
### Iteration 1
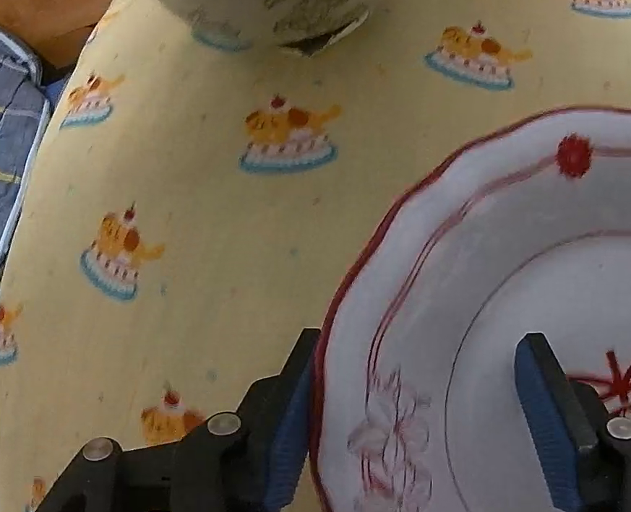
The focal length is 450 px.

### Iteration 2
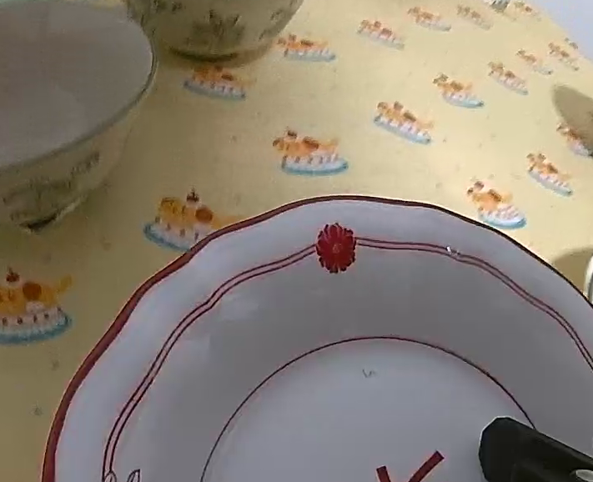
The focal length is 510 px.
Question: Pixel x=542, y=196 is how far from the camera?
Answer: 31.9cm or so.

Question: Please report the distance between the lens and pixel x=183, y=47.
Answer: The depth is 28.7cm.

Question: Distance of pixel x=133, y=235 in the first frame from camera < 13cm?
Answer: no

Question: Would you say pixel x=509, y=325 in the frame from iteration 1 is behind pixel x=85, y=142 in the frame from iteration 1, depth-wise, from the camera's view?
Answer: no

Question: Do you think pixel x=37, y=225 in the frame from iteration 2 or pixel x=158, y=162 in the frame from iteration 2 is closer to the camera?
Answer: Pixel x=37, y=225 in the frame from iteration 2 sits closer.

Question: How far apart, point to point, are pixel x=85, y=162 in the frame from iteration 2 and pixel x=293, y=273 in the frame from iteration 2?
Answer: Just about 8.7cm.

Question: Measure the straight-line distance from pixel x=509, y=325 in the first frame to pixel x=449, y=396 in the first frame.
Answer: Around 2.7cm.

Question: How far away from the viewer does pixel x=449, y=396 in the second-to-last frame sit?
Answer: It's roughly 11.3cm from the lens.

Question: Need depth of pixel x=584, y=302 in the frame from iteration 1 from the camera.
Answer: 11.5cm or so.

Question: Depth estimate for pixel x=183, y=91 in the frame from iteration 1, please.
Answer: Roughly 18.3cm from the viewpoint.

